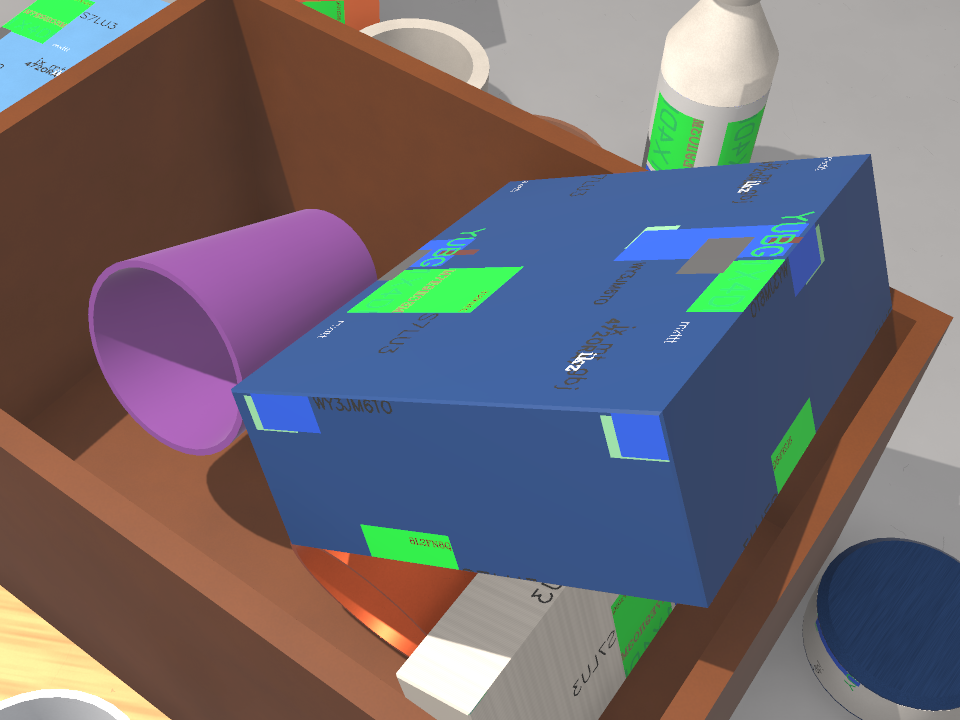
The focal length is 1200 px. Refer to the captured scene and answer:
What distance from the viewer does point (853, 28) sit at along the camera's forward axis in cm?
87.9

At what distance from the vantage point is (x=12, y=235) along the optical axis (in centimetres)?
54.8

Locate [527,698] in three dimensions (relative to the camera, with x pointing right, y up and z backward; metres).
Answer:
(0.018, -0.130, -0.463)

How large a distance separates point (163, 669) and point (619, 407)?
0.251 metres

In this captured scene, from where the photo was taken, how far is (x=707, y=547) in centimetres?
33.5

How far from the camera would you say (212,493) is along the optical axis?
0.599m

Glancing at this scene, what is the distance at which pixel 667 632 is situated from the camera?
56.1cm

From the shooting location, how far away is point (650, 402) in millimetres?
317

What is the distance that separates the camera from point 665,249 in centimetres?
41.3

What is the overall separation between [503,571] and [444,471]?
38mm

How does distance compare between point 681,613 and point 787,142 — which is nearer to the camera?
point 681,613

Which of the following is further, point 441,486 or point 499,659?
point 499,659

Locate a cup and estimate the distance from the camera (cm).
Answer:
[246, 305], 48.5 cm

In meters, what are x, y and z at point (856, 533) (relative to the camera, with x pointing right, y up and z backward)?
(0.189, -0.087, -0.604)

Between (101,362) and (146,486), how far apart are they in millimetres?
97

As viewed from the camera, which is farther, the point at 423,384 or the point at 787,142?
the point at 787,142

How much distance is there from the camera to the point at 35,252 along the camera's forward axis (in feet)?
1.855

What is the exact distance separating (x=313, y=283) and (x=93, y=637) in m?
0.179
